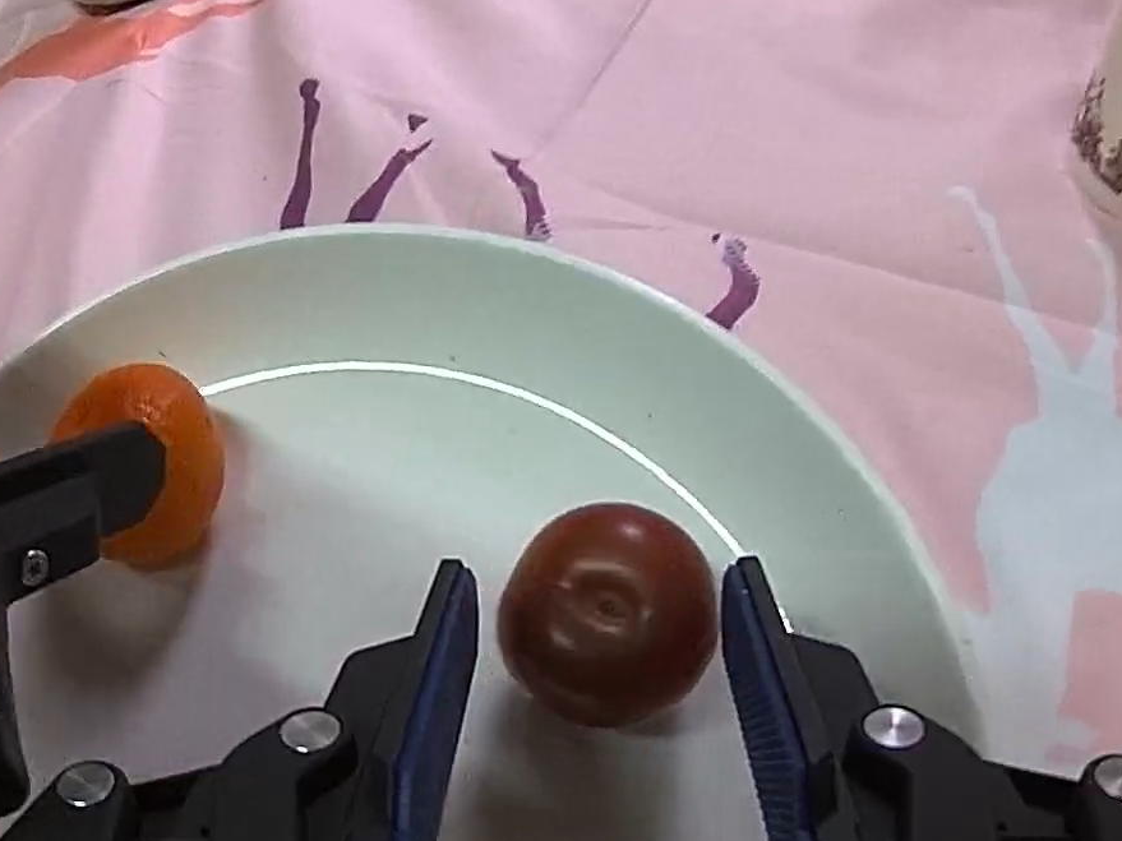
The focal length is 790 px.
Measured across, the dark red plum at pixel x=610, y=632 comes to 3.4 centimeters.
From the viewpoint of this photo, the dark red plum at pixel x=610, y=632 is 11.2 centimeters away.
